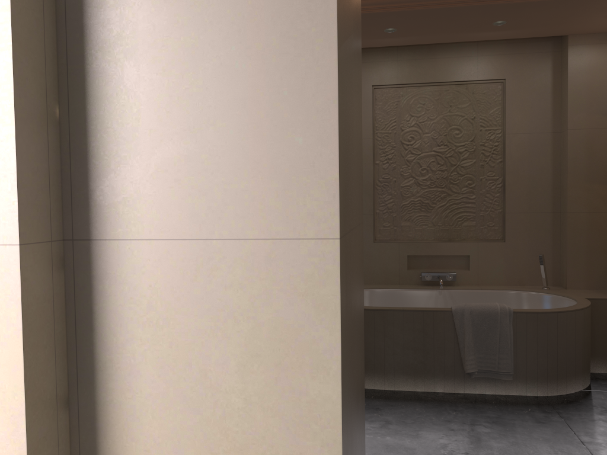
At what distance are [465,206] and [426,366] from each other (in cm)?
154

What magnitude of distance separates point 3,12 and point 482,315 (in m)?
3.09

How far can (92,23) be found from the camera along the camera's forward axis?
2.90 feet

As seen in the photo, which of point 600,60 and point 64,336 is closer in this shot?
point 64,336

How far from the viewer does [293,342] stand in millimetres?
853

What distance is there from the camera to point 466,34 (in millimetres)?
3969

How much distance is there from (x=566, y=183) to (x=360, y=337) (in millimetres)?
3347

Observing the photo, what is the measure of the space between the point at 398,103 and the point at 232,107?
12.4 feet

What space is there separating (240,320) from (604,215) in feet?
13.1

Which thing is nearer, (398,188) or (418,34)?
(418,34)

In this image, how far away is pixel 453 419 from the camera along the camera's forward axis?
2968mm

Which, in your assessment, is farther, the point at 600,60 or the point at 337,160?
the point at 600,60

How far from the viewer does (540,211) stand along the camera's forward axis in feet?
13.9

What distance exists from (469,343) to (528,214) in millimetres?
1534

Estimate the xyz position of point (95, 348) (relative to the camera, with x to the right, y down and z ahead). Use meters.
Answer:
(-0.36, 0.21, 0.91)

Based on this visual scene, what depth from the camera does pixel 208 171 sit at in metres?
0.86

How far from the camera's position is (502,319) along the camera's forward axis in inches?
129

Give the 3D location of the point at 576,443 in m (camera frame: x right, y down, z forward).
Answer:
(1.38, 1.09, 2.65)

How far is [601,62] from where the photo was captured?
157 inches

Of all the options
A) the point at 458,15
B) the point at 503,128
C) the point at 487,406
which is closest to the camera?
the point at 487,406

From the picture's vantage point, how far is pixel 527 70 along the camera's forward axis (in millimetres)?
4219

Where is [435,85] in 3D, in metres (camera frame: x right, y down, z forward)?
(1.10, -1.18, 4.36)

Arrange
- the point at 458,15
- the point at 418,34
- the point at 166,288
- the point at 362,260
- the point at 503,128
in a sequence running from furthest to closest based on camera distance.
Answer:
the point at 503,128, the point at 418,34, the point at 458,15, the point at 362,260, the point at 166,288
